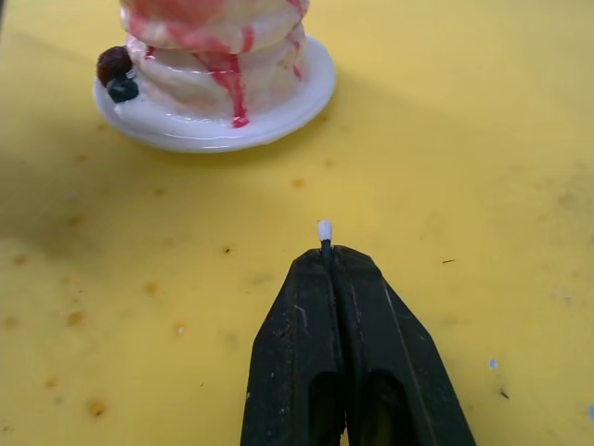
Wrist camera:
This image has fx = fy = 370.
If I'm looking through this camera, how far away is the match at pixel (323,232)? About 11.2 centimetres.
I'm wondering how far the match at pixel (323,232) is from the spot at (83,268). About 8.9 centimetres.
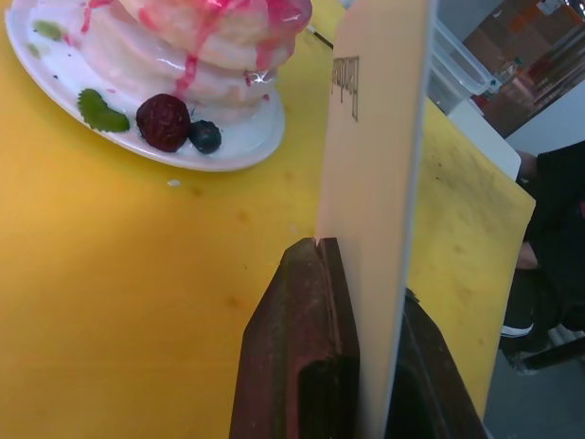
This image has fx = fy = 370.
If I'm looking through this camera, how far away is the small white plate at pixel (240,149)? About 16.2 centimetres.
I'm wondering how far the dark berry at pixel (164,121) is from the spot at (127,106). About 1.8 centimetres.
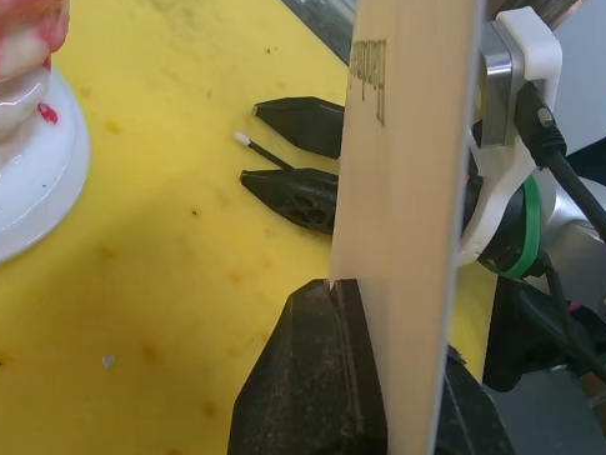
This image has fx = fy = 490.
If I'm looking through this camera, how far away is the spot at (253,443)? About 5.9 centimetres.
I'm wondering how far the spot at (245,394) is from the spot at (253,443). About 0.8 centimetres.
